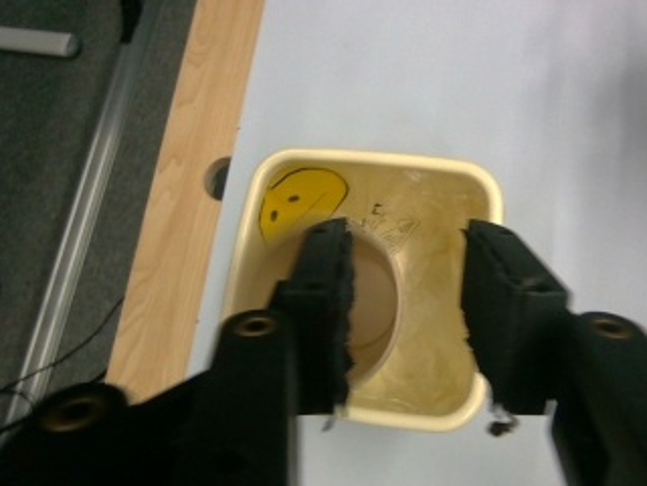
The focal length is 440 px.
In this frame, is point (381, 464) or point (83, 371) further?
point (83, 371)

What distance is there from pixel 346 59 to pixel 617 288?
344mm

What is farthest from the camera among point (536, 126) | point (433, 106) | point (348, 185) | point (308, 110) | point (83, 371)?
point (83, 371)

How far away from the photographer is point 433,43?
0.44 m

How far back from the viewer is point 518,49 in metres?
0.42

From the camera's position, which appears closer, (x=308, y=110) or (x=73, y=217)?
(x=308, y=110)

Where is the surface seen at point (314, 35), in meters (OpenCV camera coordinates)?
(-0.009, -0.226, 0.481)

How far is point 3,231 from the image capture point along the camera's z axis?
1.36 metres

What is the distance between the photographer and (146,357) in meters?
0.47

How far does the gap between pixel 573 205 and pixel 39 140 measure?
1.51 metres

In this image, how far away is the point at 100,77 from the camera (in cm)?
139.8

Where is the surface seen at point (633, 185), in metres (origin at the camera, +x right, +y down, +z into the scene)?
(0.278, -0.052, 0.365)

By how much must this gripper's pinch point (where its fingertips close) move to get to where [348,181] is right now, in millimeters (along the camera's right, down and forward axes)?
(-2, -52, 202)

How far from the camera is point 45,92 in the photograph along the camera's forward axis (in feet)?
4.72

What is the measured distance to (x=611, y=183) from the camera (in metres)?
0.37

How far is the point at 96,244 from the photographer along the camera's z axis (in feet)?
4.15

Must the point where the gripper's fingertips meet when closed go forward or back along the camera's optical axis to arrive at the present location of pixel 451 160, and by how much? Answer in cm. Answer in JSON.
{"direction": "forward", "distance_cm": 14.8}

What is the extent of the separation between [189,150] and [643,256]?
468 mm

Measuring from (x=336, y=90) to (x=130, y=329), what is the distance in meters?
0.33

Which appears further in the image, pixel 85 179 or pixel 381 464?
pixel 85 179

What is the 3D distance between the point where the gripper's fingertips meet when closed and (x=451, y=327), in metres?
0.28

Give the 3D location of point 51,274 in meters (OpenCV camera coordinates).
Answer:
(-0.741, 0.086, 1.275)

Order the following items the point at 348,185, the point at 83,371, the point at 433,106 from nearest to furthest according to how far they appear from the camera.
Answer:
the point at 348,185 → the point at 433,106 → the point at 83,371

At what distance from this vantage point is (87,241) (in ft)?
4.16

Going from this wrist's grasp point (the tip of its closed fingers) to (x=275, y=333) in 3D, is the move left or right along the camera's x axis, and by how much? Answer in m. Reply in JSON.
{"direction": "left", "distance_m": 0.028}

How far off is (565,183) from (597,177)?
0.094ft

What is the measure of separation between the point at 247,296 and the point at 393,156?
0.13 meters
